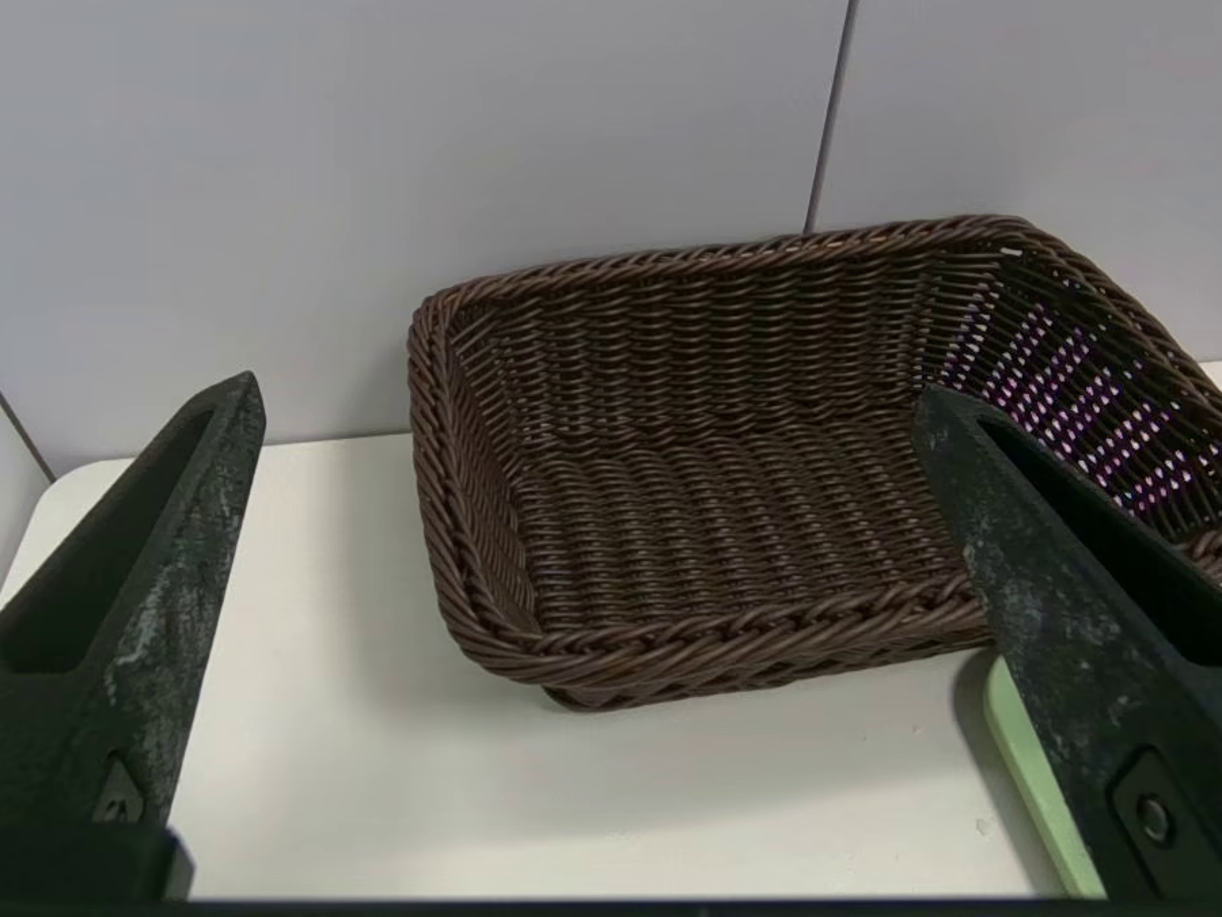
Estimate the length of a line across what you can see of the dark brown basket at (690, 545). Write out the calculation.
Actual span ~ 18.9 cm
Edge pixels: (829, 233), (887, 662)
Span in pixels = sqrt((887 - 829)**2 + (662 - 233)**2) = 433 px
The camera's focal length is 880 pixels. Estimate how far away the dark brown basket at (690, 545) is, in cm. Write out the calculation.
Depth = focal length * actual span / span in pixels = 880 * 18.9 / 433 = 38.4 cm
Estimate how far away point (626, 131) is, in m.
0.365
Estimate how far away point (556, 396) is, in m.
0.422
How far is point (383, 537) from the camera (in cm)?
42.9
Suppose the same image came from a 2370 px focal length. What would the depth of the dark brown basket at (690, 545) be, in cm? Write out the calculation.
Depth = focal length * actual span / span in pixels = 2370 * 18.9 / 433 = 103.4 cm
